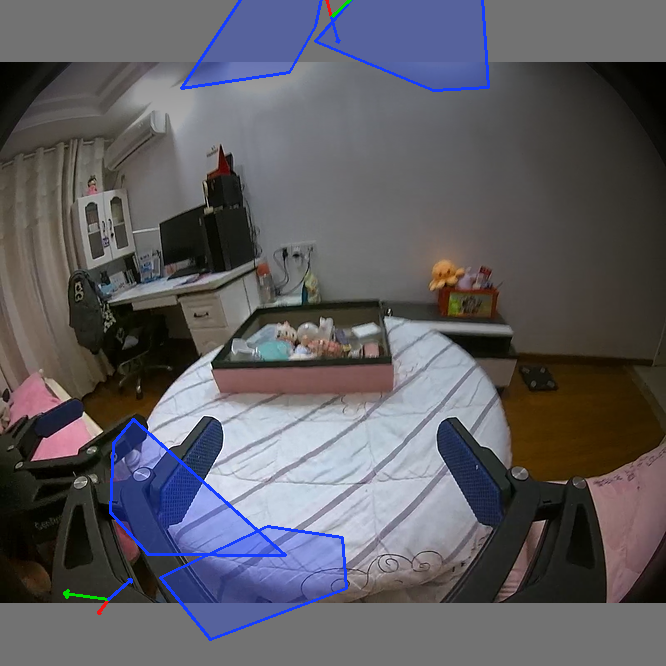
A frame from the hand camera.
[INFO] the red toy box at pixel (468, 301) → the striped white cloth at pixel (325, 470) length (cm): 125.2
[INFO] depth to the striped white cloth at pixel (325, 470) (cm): 25.6
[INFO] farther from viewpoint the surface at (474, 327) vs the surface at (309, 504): surface at (474, 327)
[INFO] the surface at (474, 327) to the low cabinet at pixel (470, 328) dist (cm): 2.5
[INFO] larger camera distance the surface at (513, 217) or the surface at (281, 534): surface at (513, 217)
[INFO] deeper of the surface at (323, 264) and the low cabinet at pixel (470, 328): surface at (323, 264)
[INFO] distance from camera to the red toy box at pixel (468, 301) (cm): 119.3
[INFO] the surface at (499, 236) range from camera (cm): 114.5
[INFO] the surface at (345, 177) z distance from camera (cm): 123.0
